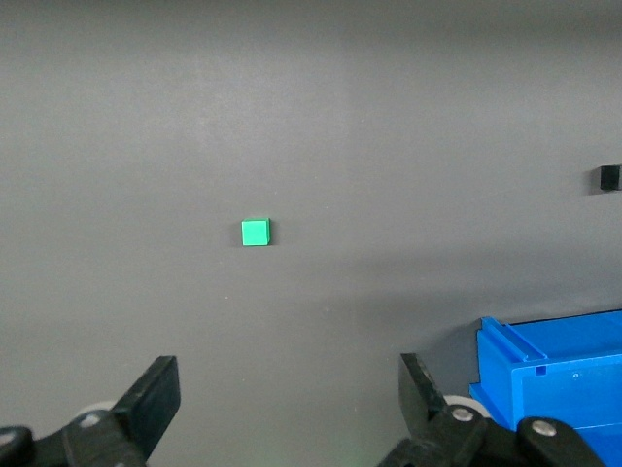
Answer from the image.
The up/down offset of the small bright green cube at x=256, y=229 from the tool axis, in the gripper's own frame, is 41 mm up.
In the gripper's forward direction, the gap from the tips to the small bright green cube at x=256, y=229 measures 382 mm.
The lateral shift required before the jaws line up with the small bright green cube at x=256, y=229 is 73 mm left.
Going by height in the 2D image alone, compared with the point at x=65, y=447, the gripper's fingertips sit higher.
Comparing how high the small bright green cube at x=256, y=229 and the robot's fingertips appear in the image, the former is higher.
